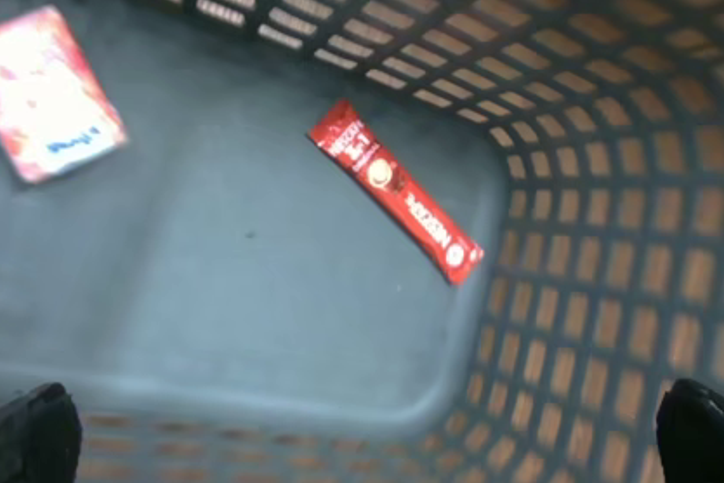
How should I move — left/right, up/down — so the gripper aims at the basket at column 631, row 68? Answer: Right 132 mm, then up 14 mm
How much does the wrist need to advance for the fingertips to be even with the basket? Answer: 218 mm
